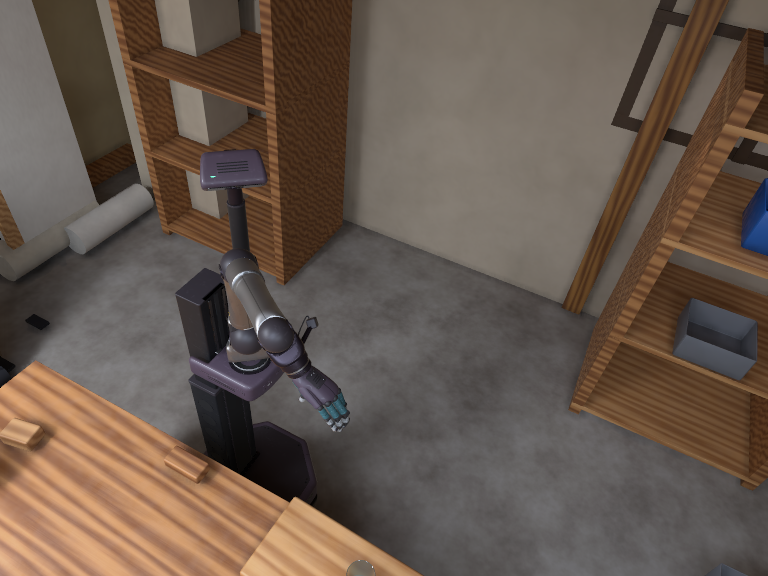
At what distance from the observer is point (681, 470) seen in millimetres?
2912

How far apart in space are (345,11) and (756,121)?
2.066m

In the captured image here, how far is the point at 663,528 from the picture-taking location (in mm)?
2679

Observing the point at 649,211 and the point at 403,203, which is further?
the point at 403,203

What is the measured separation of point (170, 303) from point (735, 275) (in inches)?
127.88

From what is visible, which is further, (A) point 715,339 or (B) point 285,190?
(B) point 285,190

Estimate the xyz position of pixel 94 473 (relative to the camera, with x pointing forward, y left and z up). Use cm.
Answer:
(171.5, 88.1, -56.5)

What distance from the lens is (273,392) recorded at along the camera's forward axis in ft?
9.970

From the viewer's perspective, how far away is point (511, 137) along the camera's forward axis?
10.485 ft

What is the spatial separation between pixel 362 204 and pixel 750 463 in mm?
2756

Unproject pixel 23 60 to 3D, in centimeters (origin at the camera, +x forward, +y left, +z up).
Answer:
(297.4, 190.3, 120.1)

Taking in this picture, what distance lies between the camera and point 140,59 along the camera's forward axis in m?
3.063

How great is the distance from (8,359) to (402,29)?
2797 mm

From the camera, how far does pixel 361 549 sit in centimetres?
159.8

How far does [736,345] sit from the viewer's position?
2.677 m

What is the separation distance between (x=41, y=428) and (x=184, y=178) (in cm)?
237.1

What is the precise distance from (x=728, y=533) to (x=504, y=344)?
1437 millimetres

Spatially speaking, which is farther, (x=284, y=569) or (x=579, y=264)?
(x=579, y=264)

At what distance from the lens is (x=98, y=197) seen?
4.123 meters

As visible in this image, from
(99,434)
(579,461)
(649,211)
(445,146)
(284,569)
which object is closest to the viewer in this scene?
(284,569)

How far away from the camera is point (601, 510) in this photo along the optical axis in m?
2.717

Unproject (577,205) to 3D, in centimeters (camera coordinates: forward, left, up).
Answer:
(326.1, -112.0, 47.7)

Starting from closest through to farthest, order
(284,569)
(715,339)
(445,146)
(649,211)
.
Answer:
(284,569)
(715,339)
(649,211)
(445,146)
